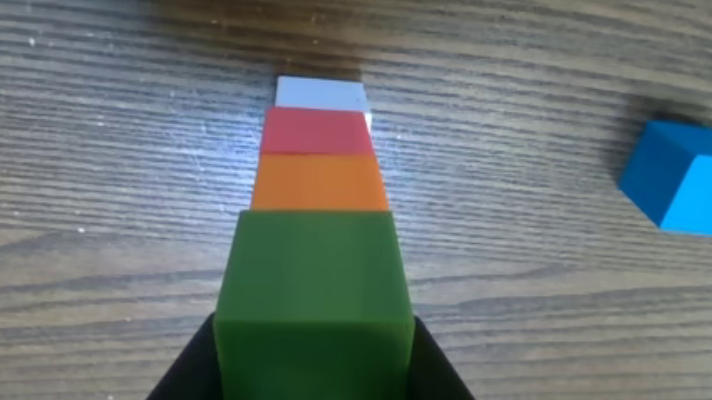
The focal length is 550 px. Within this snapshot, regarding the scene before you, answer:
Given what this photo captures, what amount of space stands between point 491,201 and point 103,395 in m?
0.174

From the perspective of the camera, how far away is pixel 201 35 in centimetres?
15.5

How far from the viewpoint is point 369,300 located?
3.17 inches

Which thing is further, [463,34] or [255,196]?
[463,34]

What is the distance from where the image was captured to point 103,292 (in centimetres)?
19.7

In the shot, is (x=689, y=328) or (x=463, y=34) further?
(x=689, y=328)

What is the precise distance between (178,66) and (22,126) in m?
0.054

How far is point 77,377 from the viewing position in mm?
217

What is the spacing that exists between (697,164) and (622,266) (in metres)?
0.062

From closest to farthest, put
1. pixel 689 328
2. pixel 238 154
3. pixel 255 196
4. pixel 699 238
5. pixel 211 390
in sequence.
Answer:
pixel 211 390, pixel 255 196, pixel 238 154, pixel 699 238, pixel 689 328

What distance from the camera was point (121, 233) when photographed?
0.186m

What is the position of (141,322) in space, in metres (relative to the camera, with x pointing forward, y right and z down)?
(0.206, -0.082, 0.047)

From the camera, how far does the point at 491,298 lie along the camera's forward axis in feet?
0.706

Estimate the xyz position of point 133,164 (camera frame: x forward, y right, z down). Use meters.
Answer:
(0.173, -0.072, -0.011)

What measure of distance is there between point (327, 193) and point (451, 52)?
3.19 inches

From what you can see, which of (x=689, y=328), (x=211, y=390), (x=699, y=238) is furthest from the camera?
(x=689, y=328)

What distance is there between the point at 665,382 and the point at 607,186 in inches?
4.32

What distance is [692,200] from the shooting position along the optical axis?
6.60 inches

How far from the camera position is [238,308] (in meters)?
0.078

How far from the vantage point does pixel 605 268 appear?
0.696 feet

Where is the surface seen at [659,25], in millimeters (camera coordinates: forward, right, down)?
(167, 90, -52)

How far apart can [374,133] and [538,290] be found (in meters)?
0.093
